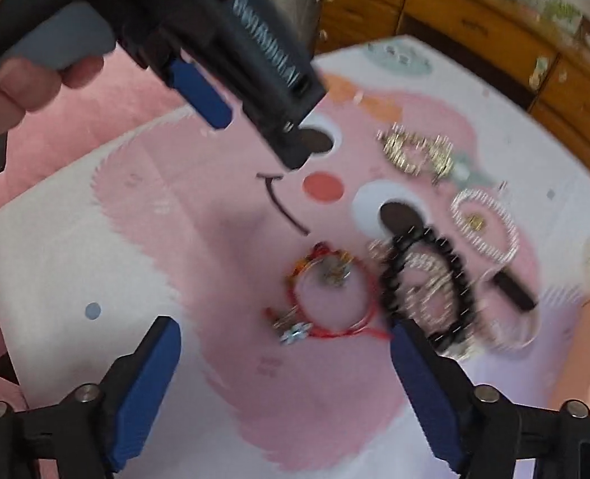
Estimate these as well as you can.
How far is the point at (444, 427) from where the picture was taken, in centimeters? 7.1 centimeters
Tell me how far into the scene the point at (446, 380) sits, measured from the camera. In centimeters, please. 8.0 centimeters
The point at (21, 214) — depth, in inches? 9.1 inches
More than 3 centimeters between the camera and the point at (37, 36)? Yes
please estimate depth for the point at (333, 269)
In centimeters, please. 23.4 centimeters
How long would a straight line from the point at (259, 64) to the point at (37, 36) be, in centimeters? 7.3 centimeters
